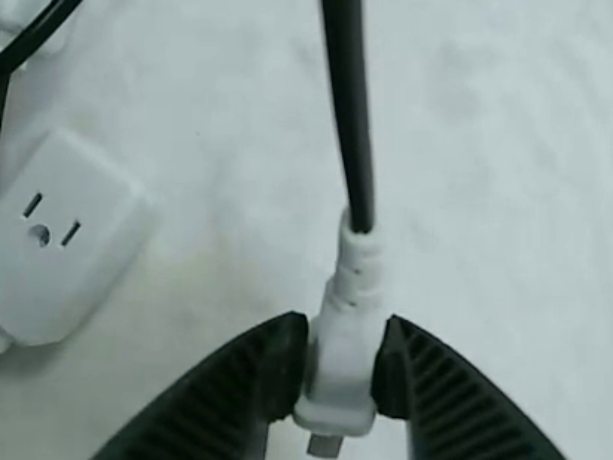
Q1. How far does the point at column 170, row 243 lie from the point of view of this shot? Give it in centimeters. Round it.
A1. Roughly 19 centimeters.

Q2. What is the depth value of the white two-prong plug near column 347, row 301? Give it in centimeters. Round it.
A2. About 12 centimeters.

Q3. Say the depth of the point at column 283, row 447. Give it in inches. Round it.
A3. Its depth is about 7 inches.

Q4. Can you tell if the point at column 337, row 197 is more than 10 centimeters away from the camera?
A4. yes

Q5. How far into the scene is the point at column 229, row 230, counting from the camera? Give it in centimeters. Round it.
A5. The depth is 18 centimeters.

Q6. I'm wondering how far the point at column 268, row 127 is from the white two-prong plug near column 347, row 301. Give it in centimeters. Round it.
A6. Approximately 8 centimeters.

